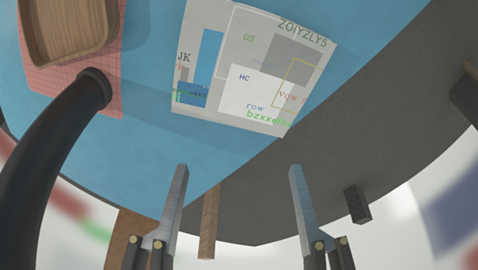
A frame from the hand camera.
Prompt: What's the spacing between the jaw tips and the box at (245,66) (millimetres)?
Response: About 146 millimetres.

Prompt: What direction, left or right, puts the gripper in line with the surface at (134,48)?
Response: Left.

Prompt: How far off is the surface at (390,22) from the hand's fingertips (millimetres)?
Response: About 317 millimetres.

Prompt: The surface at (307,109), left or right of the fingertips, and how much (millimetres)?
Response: Right: 120 millimetres.

